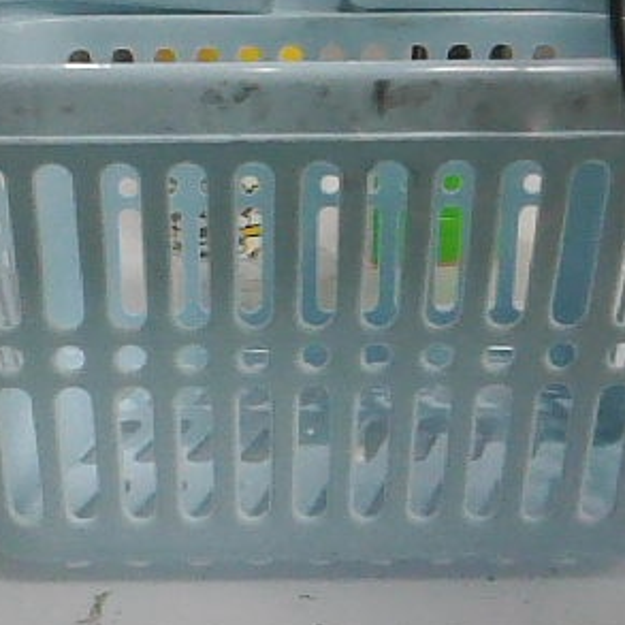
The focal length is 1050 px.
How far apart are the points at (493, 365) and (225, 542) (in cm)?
10.9
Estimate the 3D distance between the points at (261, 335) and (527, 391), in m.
0.086
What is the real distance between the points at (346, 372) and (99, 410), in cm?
8.0
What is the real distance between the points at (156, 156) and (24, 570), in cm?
16.5
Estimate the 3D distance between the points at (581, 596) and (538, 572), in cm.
1.7
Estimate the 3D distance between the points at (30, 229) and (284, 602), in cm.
15.4
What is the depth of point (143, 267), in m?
0.311
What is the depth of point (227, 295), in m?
0.316
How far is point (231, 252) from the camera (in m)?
0.309
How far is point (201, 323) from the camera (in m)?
0.320
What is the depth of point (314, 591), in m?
0.365
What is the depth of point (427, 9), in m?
0.471
